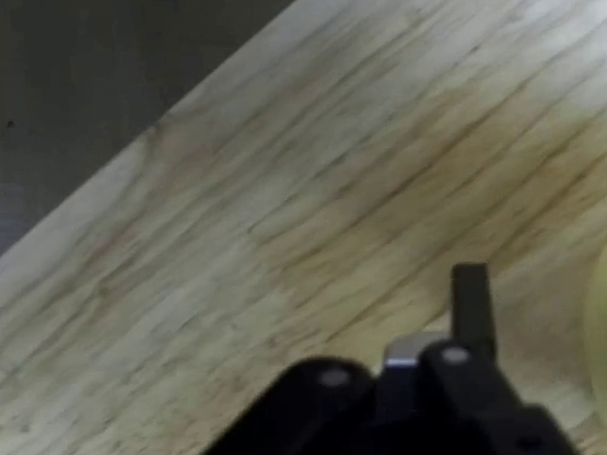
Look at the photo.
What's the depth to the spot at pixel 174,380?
around 237 mm
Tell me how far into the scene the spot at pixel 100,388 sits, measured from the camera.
around 241 mm
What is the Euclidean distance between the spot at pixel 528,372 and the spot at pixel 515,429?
around 128 mm
